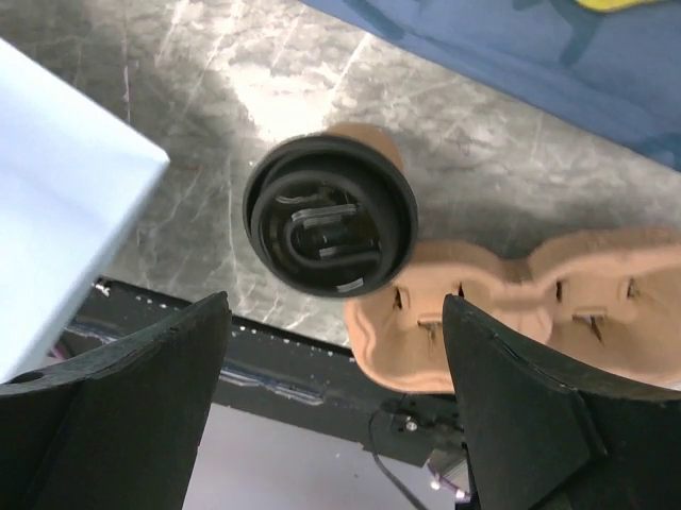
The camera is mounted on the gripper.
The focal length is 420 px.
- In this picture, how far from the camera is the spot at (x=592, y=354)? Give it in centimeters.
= 27.2
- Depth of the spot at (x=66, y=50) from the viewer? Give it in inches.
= 11.0
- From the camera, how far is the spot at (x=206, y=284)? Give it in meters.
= 0.365
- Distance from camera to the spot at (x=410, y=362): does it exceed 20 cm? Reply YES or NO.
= YES
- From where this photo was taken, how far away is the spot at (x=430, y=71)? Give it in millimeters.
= 250
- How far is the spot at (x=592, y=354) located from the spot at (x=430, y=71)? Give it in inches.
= 8.2
